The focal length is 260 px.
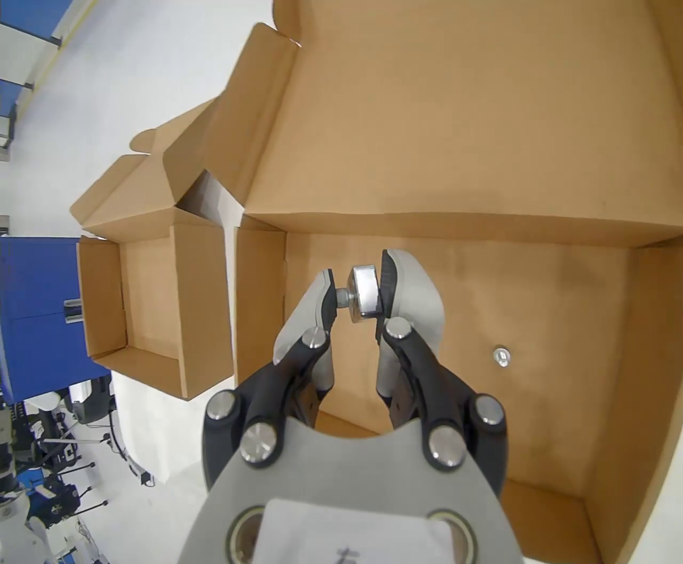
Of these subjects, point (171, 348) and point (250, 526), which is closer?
point (250, 526)

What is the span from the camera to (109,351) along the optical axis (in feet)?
1.451

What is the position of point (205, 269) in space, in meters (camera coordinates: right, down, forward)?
(-0.182, 0.002, 0.313)

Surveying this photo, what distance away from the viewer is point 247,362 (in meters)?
0.249

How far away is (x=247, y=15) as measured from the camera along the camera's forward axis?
0.448 m

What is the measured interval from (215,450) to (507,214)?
0.168m

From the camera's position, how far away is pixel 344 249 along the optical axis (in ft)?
0.854

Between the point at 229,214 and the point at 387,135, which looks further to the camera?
the point at 229,214

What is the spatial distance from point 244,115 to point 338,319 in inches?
8.37

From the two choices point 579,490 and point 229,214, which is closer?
point 579,490

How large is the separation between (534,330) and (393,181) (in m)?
0.155

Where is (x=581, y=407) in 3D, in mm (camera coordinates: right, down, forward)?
(170, 104, 182)

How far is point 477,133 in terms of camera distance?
0.164m

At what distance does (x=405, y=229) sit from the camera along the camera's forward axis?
0.211m

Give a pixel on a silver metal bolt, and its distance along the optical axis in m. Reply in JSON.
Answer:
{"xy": [366, 300], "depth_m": 0.118}

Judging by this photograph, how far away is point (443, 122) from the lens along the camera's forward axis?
174 mm

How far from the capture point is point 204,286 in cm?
31.2

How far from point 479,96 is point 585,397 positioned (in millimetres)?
226
